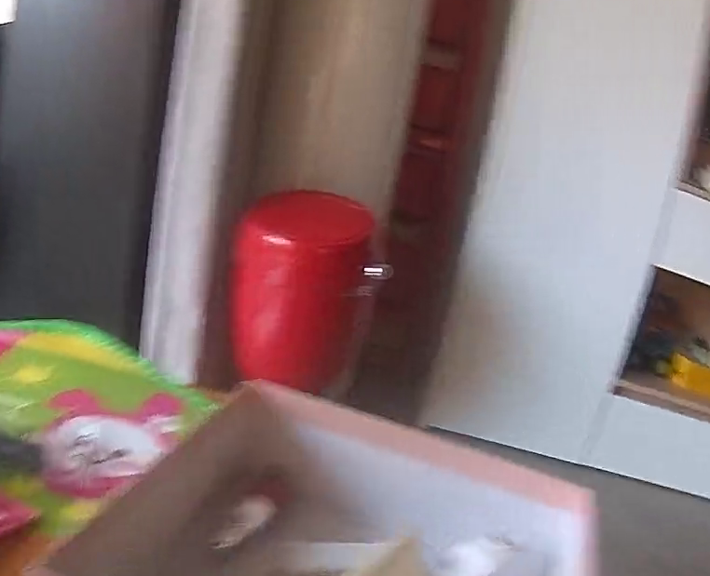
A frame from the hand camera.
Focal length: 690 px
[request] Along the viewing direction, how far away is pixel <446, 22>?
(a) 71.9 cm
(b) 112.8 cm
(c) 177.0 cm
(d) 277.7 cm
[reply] c
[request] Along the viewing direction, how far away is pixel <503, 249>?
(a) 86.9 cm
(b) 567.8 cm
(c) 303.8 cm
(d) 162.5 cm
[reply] d
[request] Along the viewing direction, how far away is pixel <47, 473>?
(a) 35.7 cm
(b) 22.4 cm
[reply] a
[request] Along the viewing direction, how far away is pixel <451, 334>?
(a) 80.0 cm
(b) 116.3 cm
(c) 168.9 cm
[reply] c
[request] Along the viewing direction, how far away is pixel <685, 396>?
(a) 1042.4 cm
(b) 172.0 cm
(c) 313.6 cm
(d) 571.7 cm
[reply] b
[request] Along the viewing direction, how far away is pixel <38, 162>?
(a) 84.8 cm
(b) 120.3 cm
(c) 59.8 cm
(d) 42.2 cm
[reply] b
